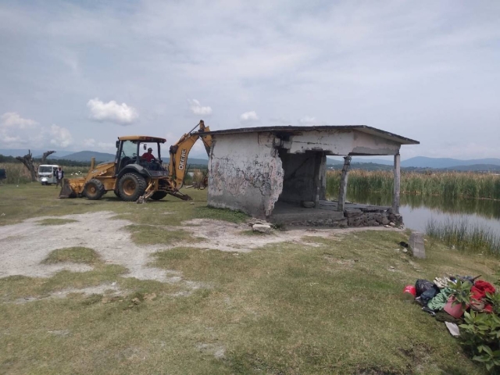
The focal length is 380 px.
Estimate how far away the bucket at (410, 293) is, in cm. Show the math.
Endpoints: (411, 285), (411, 301)
True span ≈ 23.1 cm
Span in pixels = 301 − 285 = 16 px
Distance from the camera = focal length × true span ÷ span in pixels = 380 × 23.1 ÷ 16 = 548.6 cm
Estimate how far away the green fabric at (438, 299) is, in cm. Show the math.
Endpoints: (451, 289), (431, 310)
True span ≈ 37.4 cm
Span in pixels = √((451 − 431)² + (310 − 289)²) = 29 px
Distance from the camera = focal length × true span ÷ span in pixels = 380 × 37.4 ÷ 29 = 490.1 cm
